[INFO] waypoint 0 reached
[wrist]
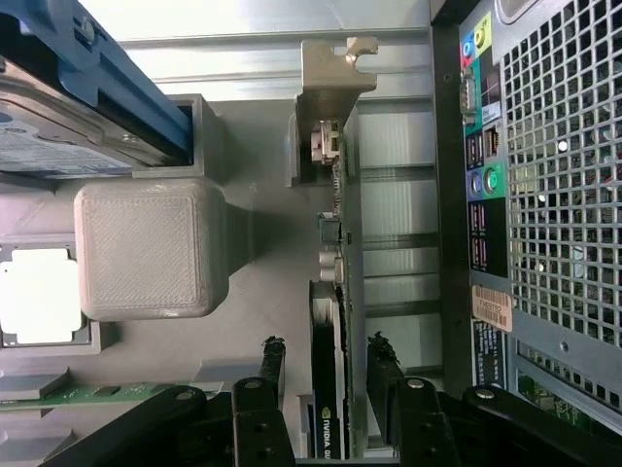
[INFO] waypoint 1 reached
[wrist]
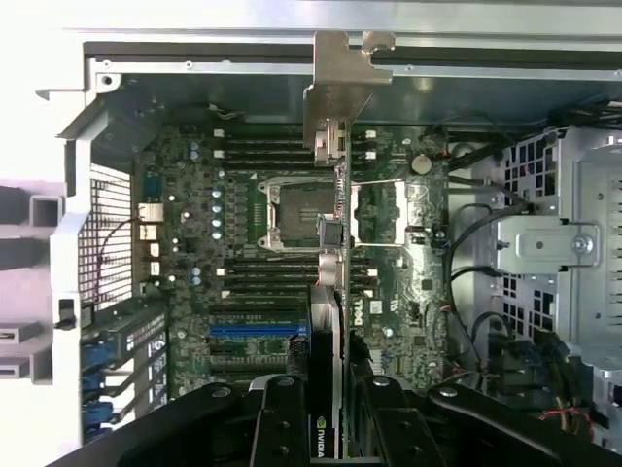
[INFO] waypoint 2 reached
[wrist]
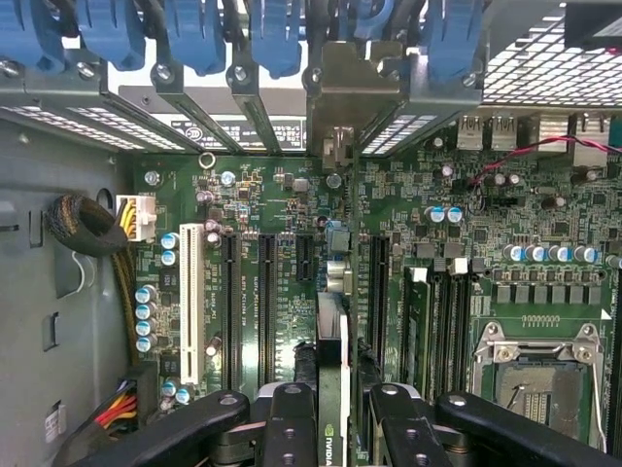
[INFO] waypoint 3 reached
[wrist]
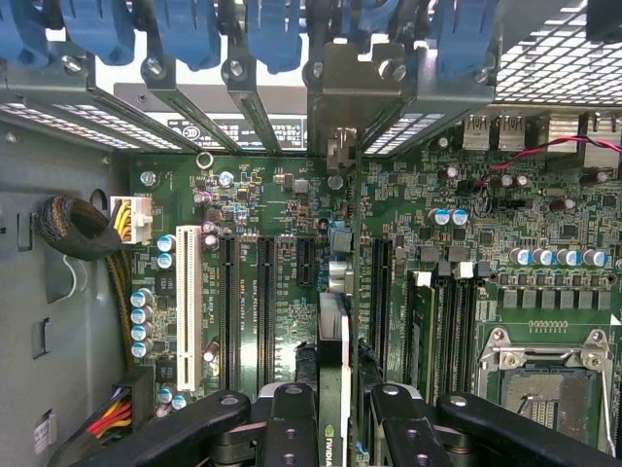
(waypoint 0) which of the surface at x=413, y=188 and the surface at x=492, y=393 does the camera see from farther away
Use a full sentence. Ranking the surface at x=413, y=188 and the surface at x=492, y=393 by depth, the farther comes out as the surface at x=413, y=188.
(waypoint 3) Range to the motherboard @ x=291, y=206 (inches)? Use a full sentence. Looking through the camera, the motherboard @ x=291, y=206 is about 8.1 in away.
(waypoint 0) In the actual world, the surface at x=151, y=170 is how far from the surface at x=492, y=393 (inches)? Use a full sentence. A string stretched from the surface at x=151, y=170 to the surface at x=492, y=393 would measure 6.4 in.
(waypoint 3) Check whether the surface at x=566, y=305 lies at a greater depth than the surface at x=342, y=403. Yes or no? yes
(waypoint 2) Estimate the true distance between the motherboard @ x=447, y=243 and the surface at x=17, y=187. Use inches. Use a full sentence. The distance of the motherboard @ x=447, y=243 from the surface at x=17, y=187 is about 7.8 in.
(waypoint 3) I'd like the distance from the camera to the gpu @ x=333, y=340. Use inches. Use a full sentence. In camera coordinates, the gpu @ x=333, y=340 has a depth of 4.7 in.
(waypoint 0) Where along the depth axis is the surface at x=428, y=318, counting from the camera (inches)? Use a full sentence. From where the picture was taken, the surface at x=428, y=318 is about 8.9 in away.
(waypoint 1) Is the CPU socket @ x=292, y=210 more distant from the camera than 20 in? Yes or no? no
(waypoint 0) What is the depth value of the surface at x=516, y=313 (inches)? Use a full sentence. The surface at x=516, y=313 sits 6.6 in from the camera.
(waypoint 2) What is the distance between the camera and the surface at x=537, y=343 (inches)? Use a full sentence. The photo places the surface at x=537, y=343 at a depth of 8.5 in.
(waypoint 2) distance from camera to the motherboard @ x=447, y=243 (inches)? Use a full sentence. Measured from the camera, the motherboard @ x=447, y=243 is 8.4 in away.
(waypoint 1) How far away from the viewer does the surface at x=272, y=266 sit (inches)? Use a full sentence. Relative to the camera, the surface at x=272, y=266 sits at a depth of 15.2 in.
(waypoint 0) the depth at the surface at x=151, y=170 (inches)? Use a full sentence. The distance from the camera to the surface at x=151, y=170 is 7.0 in.
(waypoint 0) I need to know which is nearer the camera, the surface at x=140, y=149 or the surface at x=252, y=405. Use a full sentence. For the surface at x=140, y=149 versus the surface at x=252, y=405, closer to the camera is the surface at x=252, y=405.
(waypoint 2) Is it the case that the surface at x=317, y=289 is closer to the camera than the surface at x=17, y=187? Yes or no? no
